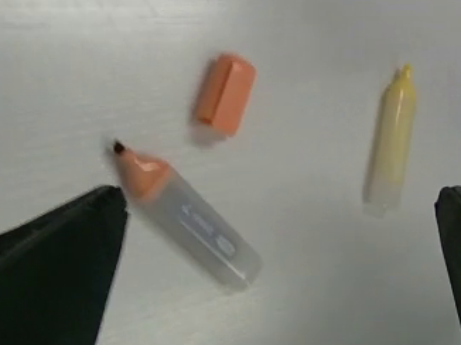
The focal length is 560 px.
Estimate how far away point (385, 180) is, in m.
0.368
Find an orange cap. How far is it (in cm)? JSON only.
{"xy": [222, 101], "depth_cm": 29.1}
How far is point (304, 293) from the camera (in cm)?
33.1
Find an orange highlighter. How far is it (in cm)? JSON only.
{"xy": [160, 191], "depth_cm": 27.2}
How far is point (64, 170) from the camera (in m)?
0.252
